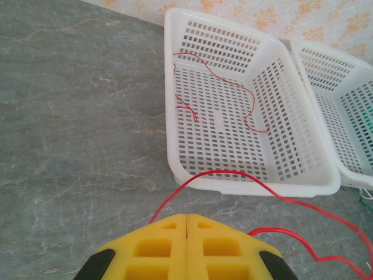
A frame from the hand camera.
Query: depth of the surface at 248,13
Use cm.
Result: 52.8 centimeters
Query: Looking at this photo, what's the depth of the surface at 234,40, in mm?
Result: 475 millimeters
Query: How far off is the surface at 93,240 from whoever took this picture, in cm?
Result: 28.8 centimeters
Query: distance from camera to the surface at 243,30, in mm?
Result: 465 millimeters
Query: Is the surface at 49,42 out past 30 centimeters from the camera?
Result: yes
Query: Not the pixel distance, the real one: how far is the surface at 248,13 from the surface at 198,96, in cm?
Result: 24.7 centimeters
